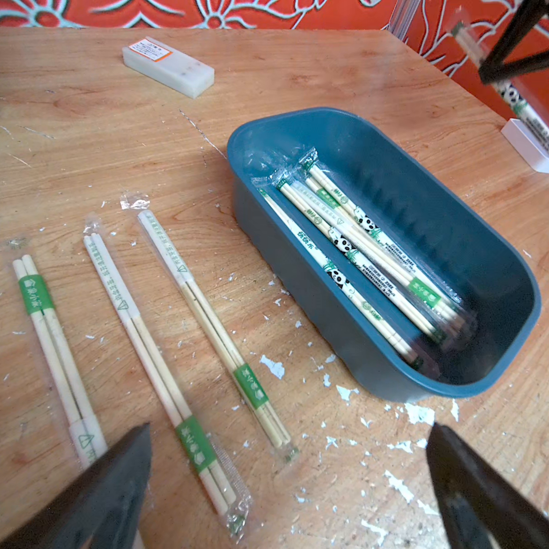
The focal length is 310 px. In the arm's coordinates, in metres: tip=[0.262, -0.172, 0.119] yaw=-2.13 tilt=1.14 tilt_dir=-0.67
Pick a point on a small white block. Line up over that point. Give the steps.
Small white block: pixel (149, 56)
Going straight down, the gripper lands at: (245, 477)
Offset right in the picture ~ -0.148 m
Offset up in the picture ~ 0.391 m
Picture right, in the arm's axes = (cos(yaw), sin(yaw)) = (cos(-2.13), sin(-2.13)) = (-0.531, -0.848)
Picture up, in the arm's axes = (-sin(yaw), cos(yaw)) = (0.848, -0.531)
Move = offset right * picture right + offset up * picture up = -0.148 * (-0.531, -0.848) + 0.391 * (0.848, -0.531) = (0.410, -0.082) m
Goal = tip + move = (0.262, -0.172) + (0.410, -0.082) = (0.672, -0.254) m
Distance to move = sqrt(0.410**2 + (-0.082)**2) = 0.418 m
Lined up before the move (within 0.02 m)? 0.418 >= 0.02, so no
